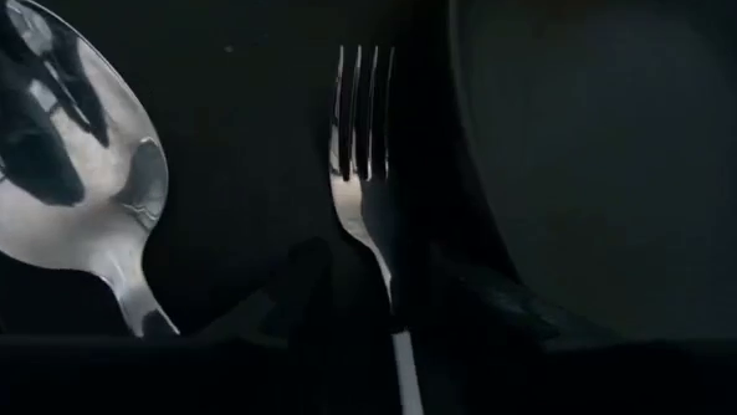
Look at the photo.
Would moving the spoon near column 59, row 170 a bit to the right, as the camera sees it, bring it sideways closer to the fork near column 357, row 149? yes
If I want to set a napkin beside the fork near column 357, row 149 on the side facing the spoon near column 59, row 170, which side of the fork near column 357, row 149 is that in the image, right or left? left
